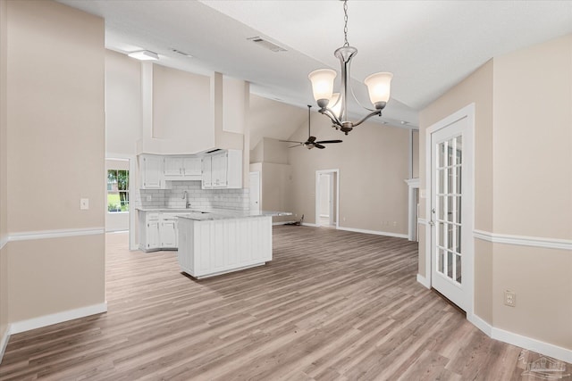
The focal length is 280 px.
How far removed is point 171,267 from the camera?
4.77m

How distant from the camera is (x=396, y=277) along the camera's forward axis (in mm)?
4262

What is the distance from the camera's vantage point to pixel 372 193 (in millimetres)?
8859

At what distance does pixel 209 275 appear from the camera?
423cm

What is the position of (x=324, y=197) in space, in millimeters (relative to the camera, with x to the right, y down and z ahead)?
(1812, 333, 13078)

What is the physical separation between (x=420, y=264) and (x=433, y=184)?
121 centimetres

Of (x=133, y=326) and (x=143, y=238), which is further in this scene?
(x=143, y=238)

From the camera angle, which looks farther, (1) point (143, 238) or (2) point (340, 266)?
(1) point (143, 238)

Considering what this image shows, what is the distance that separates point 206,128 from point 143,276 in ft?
11.1

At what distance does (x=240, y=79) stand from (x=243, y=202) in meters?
2.39

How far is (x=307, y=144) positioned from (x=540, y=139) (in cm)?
494

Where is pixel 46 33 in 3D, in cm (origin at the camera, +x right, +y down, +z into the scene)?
(-229, -150, 268)

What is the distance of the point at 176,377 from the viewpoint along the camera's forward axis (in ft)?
6.33

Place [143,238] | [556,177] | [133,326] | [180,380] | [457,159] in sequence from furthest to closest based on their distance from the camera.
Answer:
1. [143,238]
2. [457,159]
3. [133,326]
4. [556,177]
5. [180,380]

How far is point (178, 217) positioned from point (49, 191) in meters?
1.98

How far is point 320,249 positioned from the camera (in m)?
6.35

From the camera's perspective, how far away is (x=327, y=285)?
3881 millimetres

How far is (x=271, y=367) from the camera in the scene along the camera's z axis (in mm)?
2076

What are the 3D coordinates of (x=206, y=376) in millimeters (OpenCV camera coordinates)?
(-558, 1298, 1959)

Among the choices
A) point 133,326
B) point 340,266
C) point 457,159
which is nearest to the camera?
point 133,326

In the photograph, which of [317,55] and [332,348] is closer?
[332,348]

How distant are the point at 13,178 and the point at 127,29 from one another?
195 centimetres

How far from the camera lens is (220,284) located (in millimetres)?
3936
